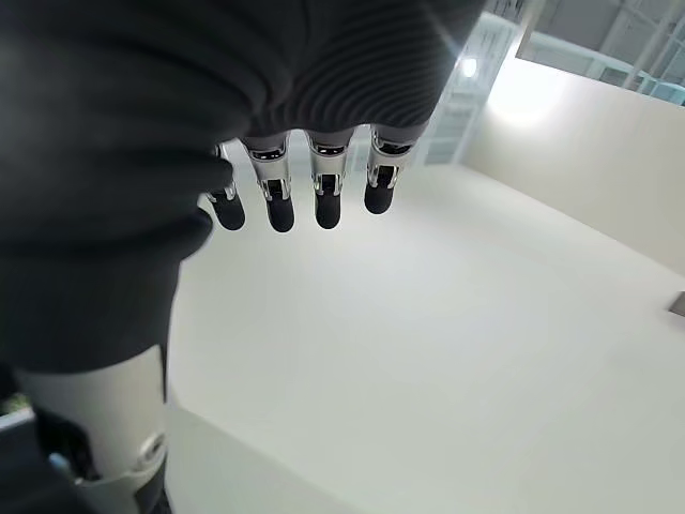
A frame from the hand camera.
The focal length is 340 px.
Between pixel [461, 427] and pixel [110, 287], the one lying at greater depth is pixel [461, 427].
Judging by eye, pixel [252, 153] is 14.4cm from the camera.
Pixel [394, 130] has a depth from the camera of 9.9cm.
